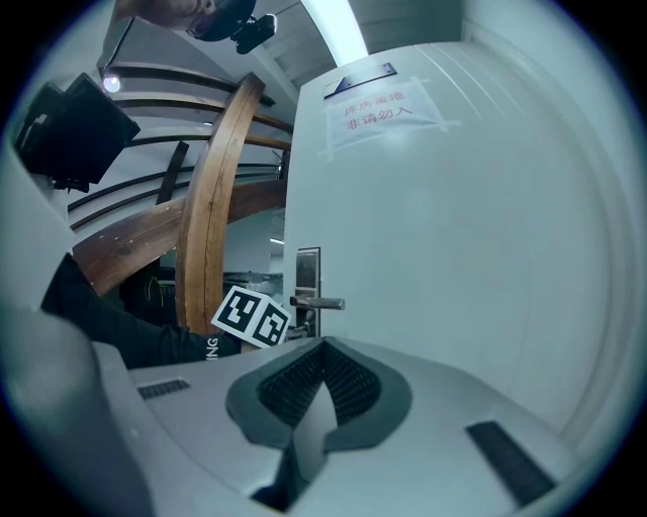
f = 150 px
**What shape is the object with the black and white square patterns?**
It is shaped like a cube.

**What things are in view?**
A white door with a handle and a paper sign, wooden beams, a cube with black and white markers, a dark-sleeved arm, part of a person's head, a ceiling light and a gripper.

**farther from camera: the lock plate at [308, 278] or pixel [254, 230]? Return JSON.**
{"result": "pixel [254, 230]"}

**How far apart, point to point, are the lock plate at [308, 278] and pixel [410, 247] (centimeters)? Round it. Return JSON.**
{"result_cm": 24}

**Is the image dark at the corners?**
Yes, the corners are dark, as in a round fisheye view.

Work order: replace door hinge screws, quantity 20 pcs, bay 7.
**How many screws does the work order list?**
20 pcs

